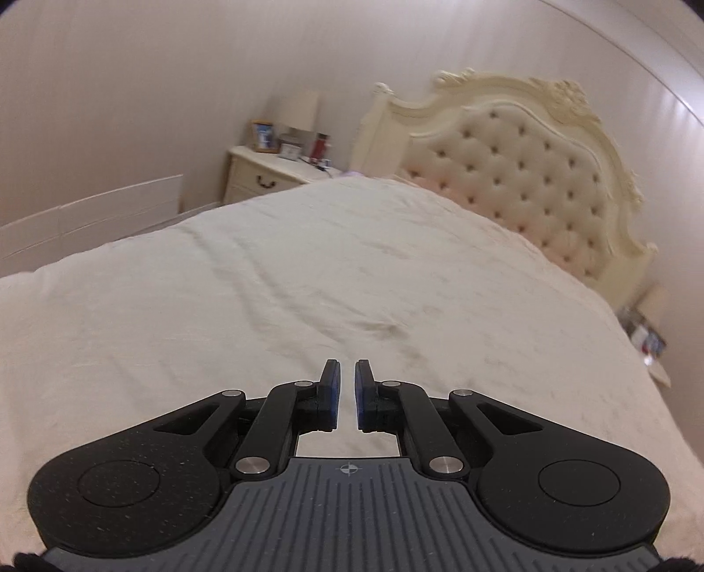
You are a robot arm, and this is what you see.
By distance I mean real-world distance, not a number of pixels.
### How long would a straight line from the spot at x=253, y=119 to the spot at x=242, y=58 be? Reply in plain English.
The distance from the spot at x=253, y=119 to the spot at x=242, y=58 is 1.3 feet.

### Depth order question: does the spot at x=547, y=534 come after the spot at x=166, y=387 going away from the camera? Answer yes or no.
No.

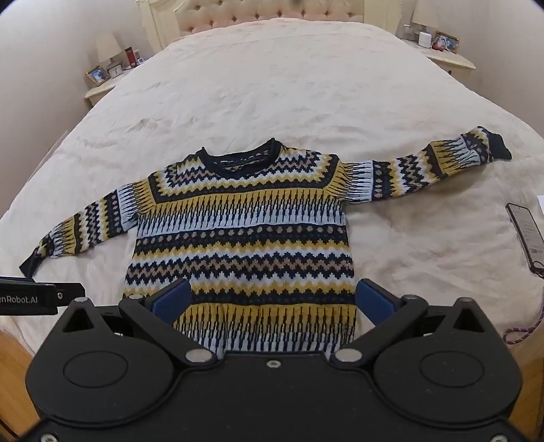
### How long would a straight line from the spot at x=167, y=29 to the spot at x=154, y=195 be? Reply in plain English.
The distance from the spot at x=167, y=29 to the spot at x=154, y=195 is 5.2 feet.

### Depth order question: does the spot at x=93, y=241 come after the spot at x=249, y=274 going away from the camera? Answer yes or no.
Yes.

